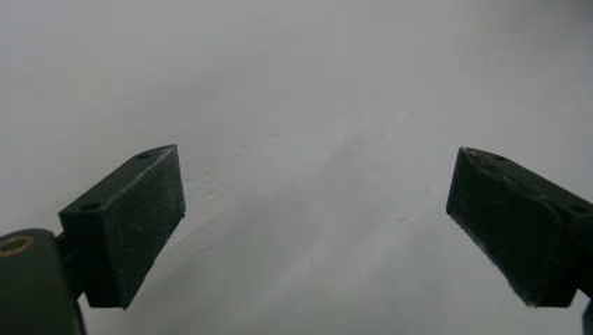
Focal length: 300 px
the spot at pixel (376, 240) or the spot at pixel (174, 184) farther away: the spot at pixel (376, 240)
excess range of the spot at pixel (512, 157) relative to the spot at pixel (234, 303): 5 cm
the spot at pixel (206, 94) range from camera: 16 cm
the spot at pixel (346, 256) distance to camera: 13 cm
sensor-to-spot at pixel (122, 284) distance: 7 cm
